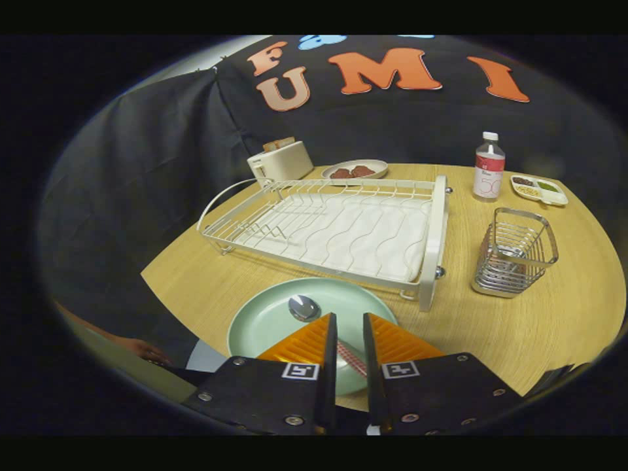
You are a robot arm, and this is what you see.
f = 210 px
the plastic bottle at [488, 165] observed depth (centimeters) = 29
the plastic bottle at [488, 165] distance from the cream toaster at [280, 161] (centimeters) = 56
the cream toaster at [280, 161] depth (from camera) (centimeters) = 63
